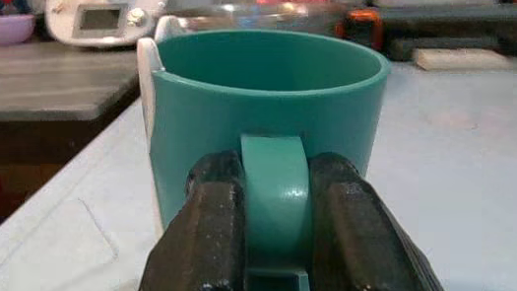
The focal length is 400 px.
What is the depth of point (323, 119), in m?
0.099
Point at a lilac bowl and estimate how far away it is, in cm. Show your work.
Location: (14, 29)
Endpoints: (6, 16), (6, 44)
Size in pixels = 44 - 16 = 28 px
Real size ≈ 7.1 cm
Depth = focal length · real size / size in pixels = 400 · 7.1 / 28 = 101.4 cm
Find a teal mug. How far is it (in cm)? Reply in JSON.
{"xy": [281, 98], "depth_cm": 9.4}
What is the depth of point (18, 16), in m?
1.031
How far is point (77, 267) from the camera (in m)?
0.212
